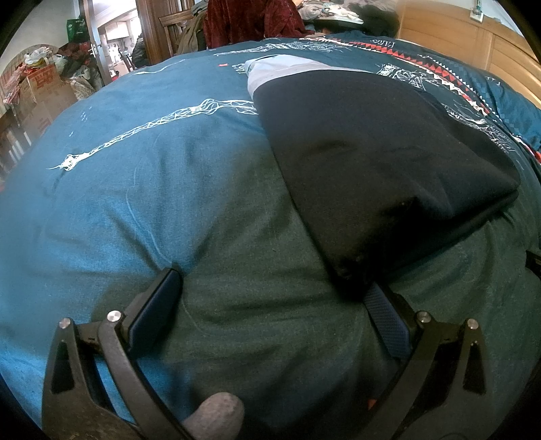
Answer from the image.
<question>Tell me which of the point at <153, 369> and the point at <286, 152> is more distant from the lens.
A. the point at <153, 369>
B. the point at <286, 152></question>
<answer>B</answer>
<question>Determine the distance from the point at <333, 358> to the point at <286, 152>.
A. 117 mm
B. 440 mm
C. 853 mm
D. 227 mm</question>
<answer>A</answer>
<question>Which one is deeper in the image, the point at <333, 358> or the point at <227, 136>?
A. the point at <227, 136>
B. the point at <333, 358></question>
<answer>A</answer>
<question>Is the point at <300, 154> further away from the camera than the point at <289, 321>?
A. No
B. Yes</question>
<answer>B</answer>
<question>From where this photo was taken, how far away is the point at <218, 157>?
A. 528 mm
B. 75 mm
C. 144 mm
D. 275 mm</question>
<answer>C</answer>
